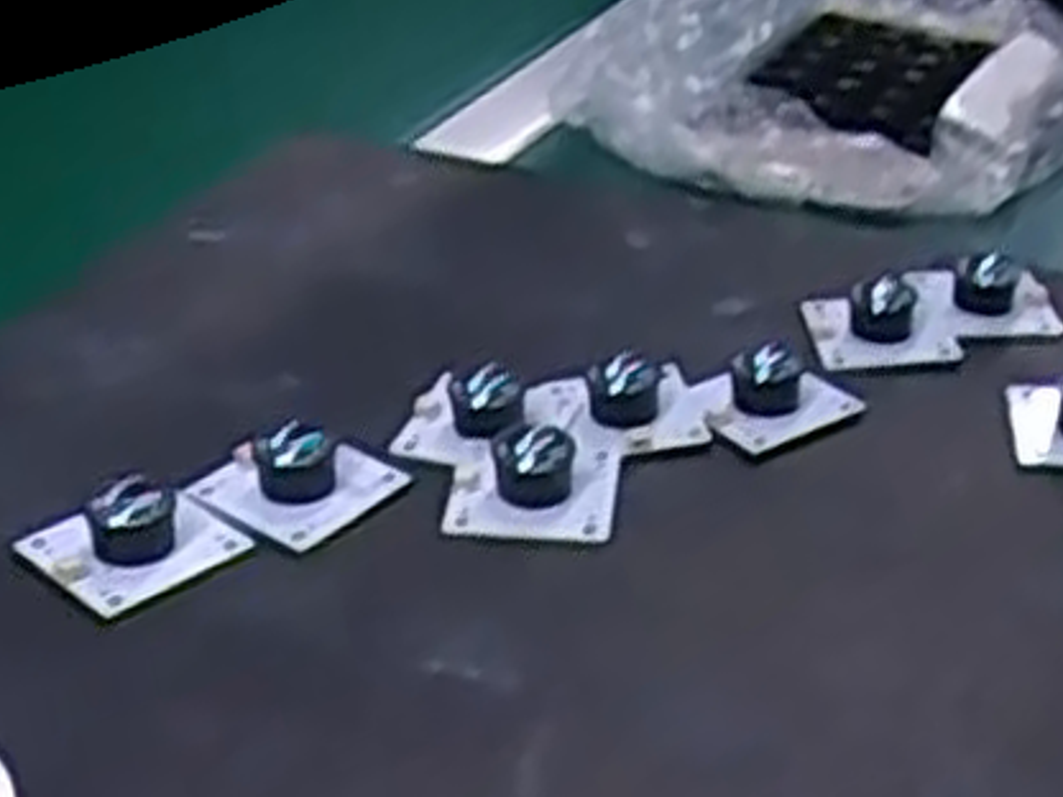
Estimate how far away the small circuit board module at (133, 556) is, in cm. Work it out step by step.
Edge pixels: (12, 549), (254, 542)
True span ≈ 6.1 cm
Apparent span = √((254 - 12)² + (549 - 542)²) = 242 px
Focal length ≈ 1860 px
Depth = focal length × true span / apparent span = 1860 × 6.1 / 242 = 46.9 cm
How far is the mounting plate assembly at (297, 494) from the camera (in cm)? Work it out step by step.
Edge pixels: (185, 491), (411, 476)
True span ≈ 6.1 cm
Apparent span = √((411 - 185)² + (491 - 476)²) = 226 px
Depth = focal length × true span / apparent span = 1860 × 6.1 / 226 = 50.2 cm
